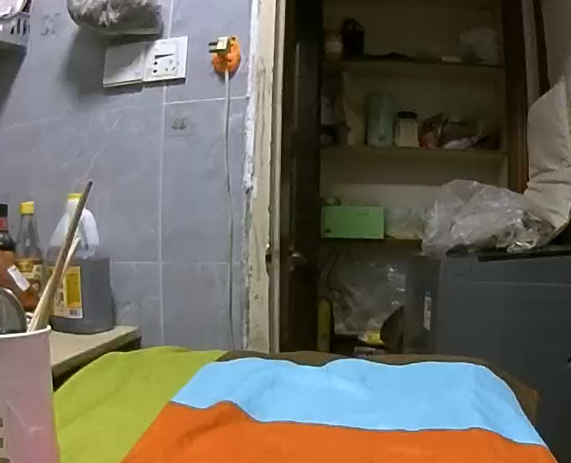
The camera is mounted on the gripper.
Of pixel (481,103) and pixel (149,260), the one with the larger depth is pixel (481,103).
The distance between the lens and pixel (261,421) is 0.5 m.
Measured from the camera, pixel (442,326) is 1.2 m away.
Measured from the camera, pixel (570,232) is 1.6 m away.
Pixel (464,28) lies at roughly 2.1 m from the camera.
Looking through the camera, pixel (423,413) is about 0.5 m away.
